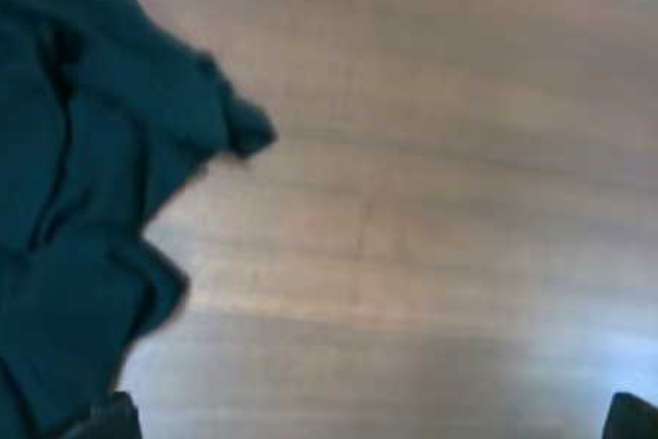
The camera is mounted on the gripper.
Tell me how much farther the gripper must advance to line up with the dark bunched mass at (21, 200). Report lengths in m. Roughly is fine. 0.21 m
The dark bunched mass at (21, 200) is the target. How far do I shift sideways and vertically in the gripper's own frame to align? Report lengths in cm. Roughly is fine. 23 cm to the left, 4 cm down
